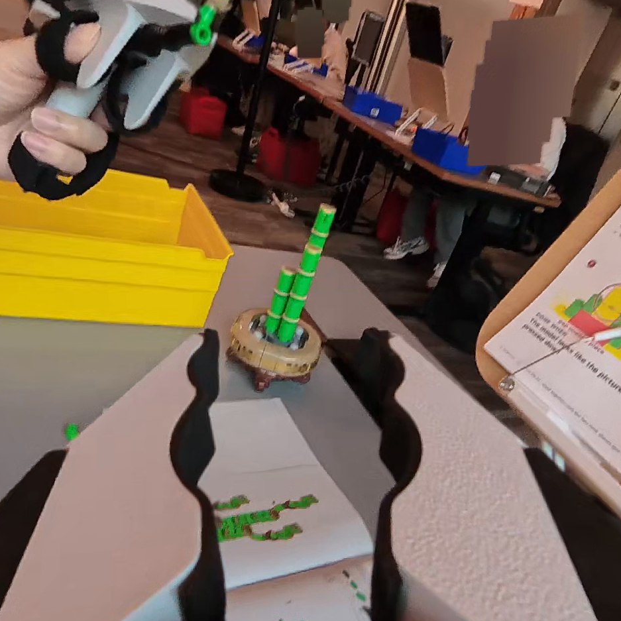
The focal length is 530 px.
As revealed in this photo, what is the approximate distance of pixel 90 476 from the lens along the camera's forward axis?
84 millimetres

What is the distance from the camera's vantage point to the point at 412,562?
0.069 meters

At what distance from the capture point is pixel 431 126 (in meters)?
2.634

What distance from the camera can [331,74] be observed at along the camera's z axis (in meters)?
4.156

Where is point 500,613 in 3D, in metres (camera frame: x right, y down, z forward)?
(0.024, 0.038, 0.062)

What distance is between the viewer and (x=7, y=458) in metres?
0.382

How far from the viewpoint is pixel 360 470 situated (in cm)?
48.9

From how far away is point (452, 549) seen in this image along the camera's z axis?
7.1 centimetres

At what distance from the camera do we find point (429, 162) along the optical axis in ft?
7.747

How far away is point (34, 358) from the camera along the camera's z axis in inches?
19.33
